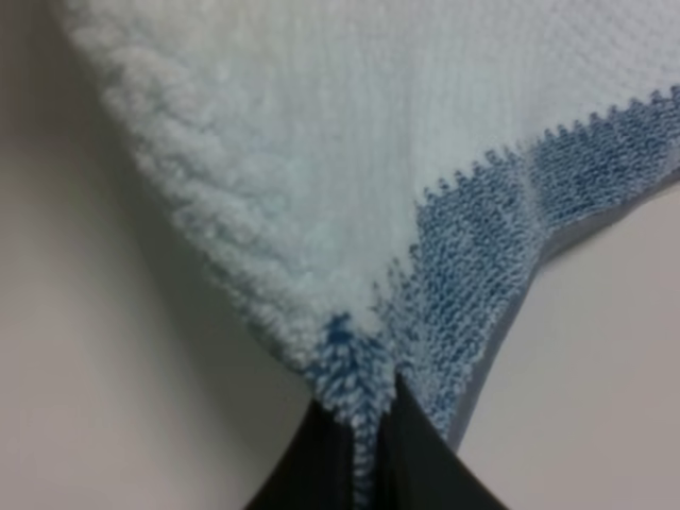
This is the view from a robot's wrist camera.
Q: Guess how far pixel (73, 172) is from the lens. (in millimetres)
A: 240 millimetres
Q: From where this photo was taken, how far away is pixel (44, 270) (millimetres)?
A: 242 millimetres
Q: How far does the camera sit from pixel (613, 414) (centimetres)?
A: 30.3 centimetres
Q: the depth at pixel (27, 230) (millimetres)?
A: 239 millimetres
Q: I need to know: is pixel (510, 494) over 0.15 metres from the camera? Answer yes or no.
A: yes
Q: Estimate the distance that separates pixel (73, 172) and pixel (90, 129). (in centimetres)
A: 1.7 centimetres
